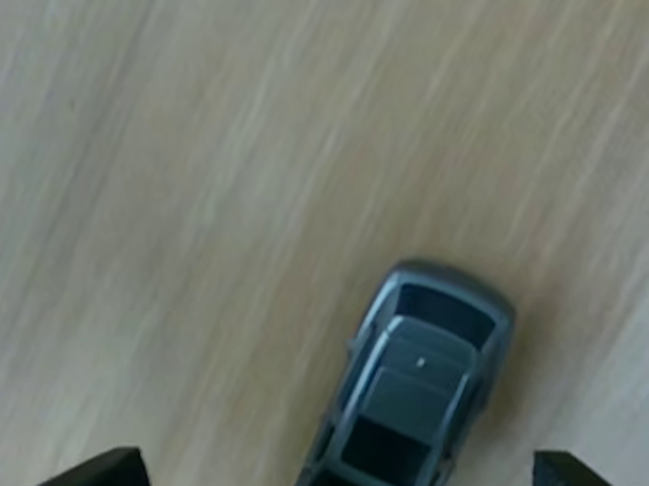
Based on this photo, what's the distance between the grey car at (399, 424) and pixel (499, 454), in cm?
Roughly 3.4 cm in a straight line.
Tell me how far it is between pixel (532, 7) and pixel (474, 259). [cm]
approx 4.9 cm
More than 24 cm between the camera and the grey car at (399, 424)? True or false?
false
